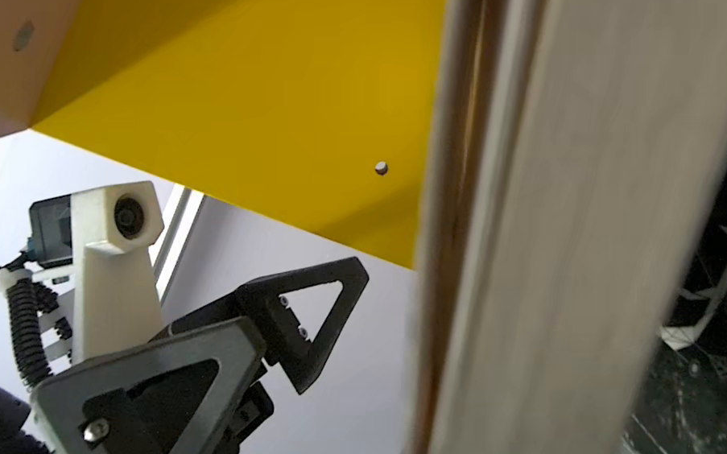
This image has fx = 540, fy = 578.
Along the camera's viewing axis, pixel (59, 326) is 31.3cm out.
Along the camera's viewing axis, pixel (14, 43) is 18.7cm out.
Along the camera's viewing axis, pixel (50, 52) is 21.5cm out.
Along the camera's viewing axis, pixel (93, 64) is 22.4cm out.
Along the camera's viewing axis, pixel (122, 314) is 30.0cm out.
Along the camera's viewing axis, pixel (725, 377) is 11.9cm out.
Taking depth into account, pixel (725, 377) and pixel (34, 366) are 27.9cm apart.
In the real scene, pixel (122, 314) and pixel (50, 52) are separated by 12.8cm, point to point.
